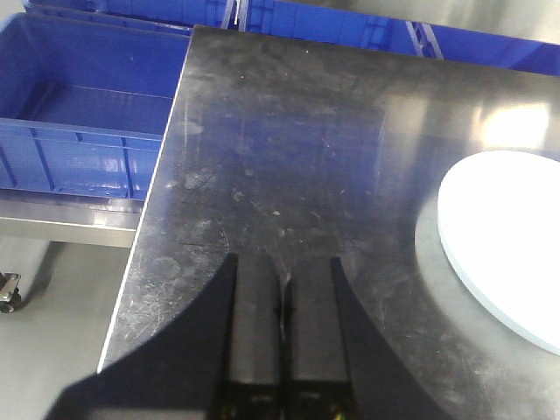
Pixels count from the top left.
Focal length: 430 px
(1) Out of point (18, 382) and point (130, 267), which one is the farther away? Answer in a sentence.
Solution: That would be point (18, 382).
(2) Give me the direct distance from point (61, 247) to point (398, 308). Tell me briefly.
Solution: ~108 centimetres
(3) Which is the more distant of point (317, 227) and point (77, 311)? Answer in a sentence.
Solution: That would be point (77, 311).
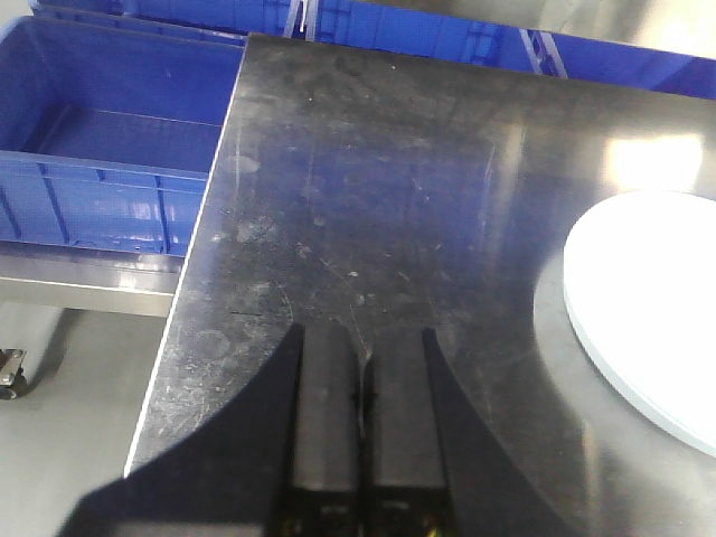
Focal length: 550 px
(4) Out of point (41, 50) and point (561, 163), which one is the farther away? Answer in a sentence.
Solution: That would be point (41, 50).
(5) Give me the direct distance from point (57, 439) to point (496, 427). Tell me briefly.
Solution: ~95 centimetres
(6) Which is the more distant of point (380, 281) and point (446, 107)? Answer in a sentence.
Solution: That would be point (446, 107).
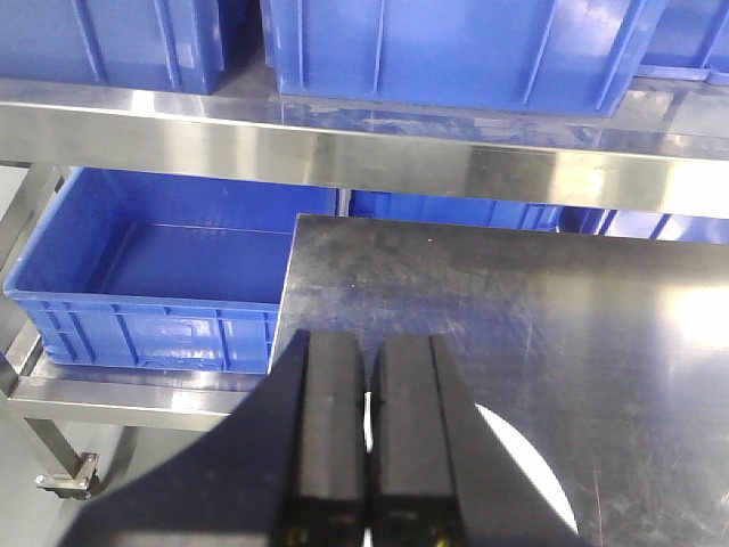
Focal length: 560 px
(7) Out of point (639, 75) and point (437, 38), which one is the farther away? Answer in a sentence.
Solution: That would be point (639, 75).
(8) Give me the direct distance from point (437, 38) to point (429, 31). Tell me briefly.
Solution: ~1 centimetre
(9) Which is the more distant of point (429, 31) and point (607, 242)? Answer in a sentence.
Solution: That would be point (607, 242).
